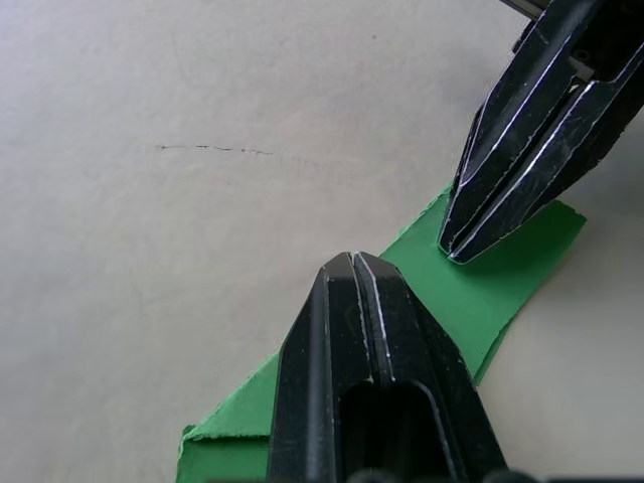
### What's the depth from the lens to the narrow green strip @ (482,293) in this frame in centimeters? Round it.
11 cm

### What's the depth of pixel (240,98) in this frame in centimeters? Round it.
12 cm

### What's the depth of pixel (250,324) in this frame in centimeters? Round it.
9 cm

